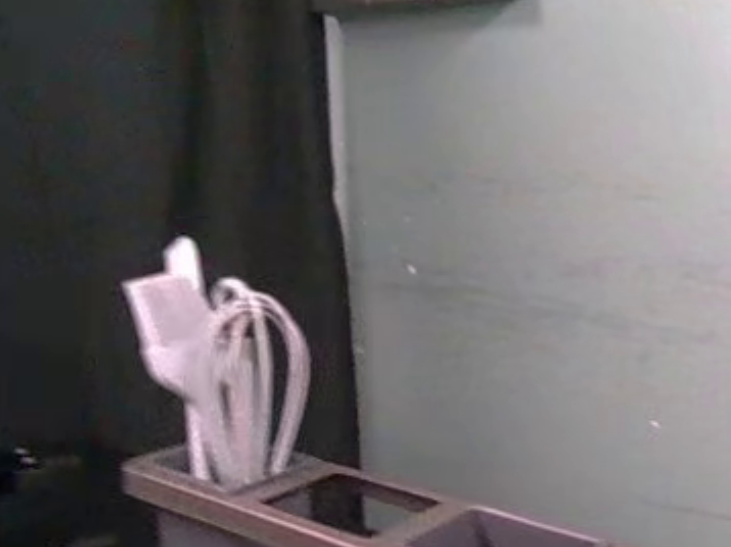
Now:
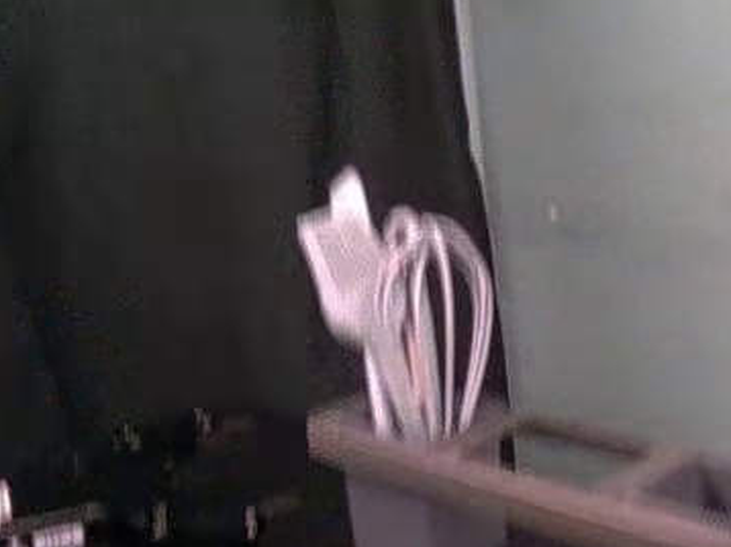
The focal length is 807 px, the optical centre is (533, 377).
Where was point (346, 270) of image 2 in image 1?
[171, 328]
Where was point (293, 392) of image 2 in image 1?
[133, 433]
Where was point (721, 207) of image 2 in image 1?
[565, 277]
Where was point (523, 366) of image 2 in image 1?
[377, 415]
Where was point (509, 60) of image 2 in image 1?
[377, 122]
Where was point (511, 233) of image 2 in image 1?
[370, 286]
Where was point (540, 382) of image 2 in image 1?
[392, 431]
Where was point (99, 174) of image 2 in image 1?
out of view
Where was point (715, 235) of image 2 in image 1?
[559, 303]
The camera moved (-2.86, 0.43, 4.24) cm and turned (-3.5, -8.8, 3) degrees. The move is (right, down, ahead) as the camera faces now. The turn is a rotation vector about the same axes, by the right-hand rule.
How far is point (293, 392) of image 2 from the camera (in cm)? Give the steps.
Match in image 1: (133, 433)
Lens distortion: small
Without the rotation = (133, 433) rotated by (3.5, 8.8, -3) degrees = (280, 398)
Parallax in x = 280 − 293 = -13 px
Pixels from centre = 280 − 533 = -253 px
Depth = (focal length × move right − pixels from centre × move ahead) ÷ parallax = (807 × (-2.86) − (-253) × 4.24) ÷ (-13) = (-2308.02 − (-1072.72)) ÷ (-13) = -1235.3 ÷ (-13) = 95.0 cm
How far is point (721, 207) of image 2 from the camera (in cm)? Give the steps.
Match in image 1: (565, 277)
Lens distortion: small
Without the rotation = (565, 277) rotated by (3.5, 8.8, -3) degrees = (685, 219)
Parallax in x = 685 − 721 = -36 px
Pixels from centre = 685 − 533 = 152 px
Depth = (focal length × move right − pixels from centre × move ahead) ÷ parallax = (807 × (-2.86) − 152 × 4.24) ÷ (-36) = (-2308.02 − 644.48) ÷ (-36) = -2952.5 ÷ (-36) = 82.0 cm
